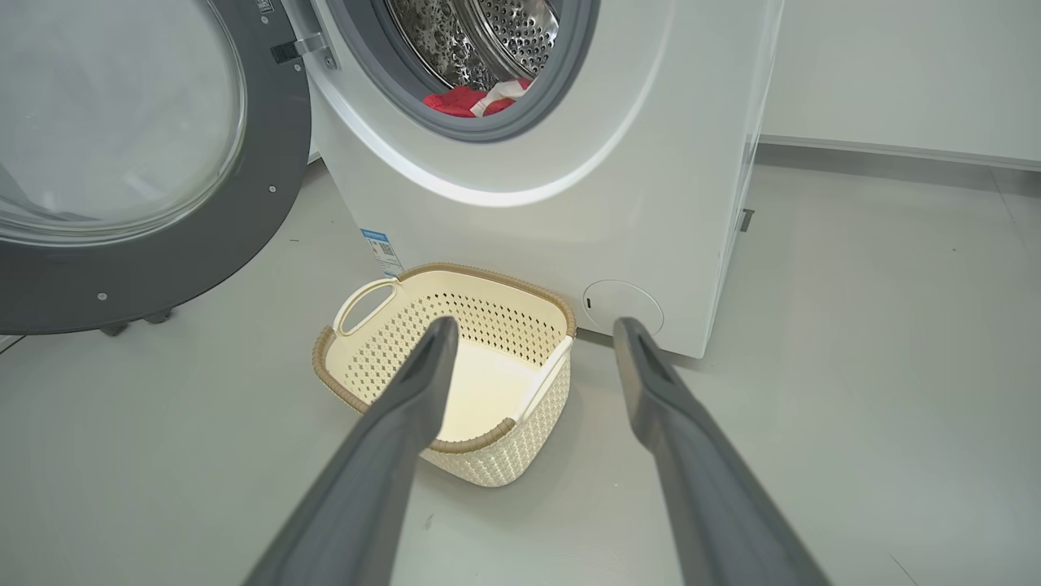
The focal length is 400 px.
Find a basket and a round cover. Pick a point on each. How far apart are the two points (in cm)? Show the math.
Basket: pixel (485, 279), depth ≈ 54.7 cm
Round cover: pixel (622, 304), depth ≈ 52.3 cm
Gap across the image ≈ 18.6 cm
Depth gap = 54.7 - 52.3 = 2.4 cm
Straight-line distance = sqrt(gap across the image^2 + depth gap^2) = sqrt(18.6^2 + 2.4^2) = 18.8 cm
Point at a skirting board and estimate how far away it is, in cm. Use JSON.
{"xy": [895, 150], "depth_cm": 74.3}
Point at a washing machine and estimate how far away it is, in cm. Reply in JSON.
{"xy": [569, 204], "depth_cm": 45.4}
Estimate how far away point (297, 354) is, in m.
0.71
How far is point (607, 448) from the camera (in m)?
0.49
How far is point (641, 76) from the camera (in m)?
0.35
